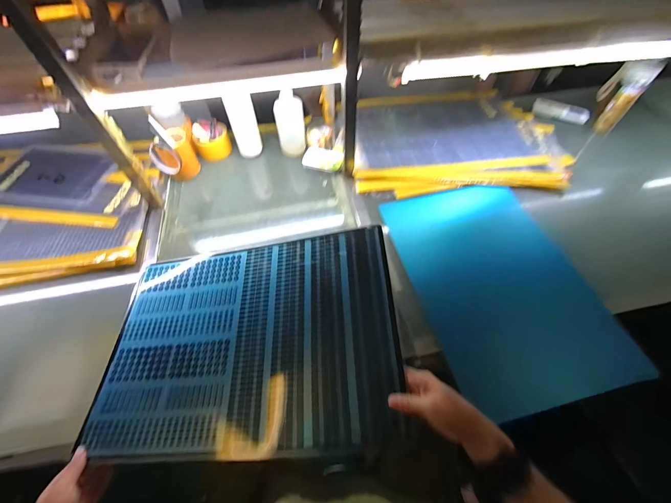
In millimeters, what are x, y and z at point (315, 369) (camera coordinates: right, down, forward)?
(-30, 182, 462)

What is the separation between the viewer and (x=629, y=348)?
51.6 cm

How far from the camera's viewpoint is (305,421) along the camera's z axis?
432 millimetres

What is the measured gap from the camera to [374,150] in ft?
2.926

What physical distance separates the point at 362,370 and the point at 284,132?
659 millimetres

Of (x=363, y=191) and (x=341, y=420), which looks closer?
(x=341, y=420)

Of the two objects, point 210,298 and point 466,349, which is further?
point 466,349

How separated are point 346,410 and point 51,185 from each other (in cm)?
91.6

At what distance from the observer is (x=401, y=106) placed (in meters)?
1.005

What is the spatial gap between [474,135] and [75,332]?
3.725 ft

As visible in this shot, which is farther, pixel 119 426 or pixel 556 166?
pixel 556 166

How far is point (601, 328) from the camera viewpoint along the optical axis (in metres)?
0.551

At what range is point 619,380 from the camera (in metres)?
0.524

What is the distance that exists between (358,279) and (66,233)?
67.5cm

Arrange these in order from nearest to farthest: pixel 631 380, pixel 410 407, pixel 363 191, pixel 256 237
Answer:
1. pixel 410 407
2. pixel 631 380
3. pixel 363 191
4. pixel 256 237

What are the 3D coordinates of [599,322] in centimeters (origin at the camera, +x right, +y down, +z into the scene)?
(48.9, 13.2, 55.6)

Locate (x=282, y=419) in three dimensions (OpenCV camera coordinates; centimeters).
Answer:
(-7.7, 24.6, 43.8)

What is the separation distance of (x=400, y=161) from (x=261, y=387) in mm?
682

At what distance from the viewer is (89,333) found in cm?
65.6

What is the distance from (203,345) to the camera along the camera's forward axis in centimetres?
52.0

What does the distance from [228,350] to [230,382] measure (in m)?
0.053

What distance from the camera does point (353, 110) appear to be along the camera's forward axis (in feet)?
2.204

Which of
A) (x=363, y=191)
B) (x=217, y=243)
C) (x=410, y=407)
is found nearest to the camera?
(x=410, y=407)
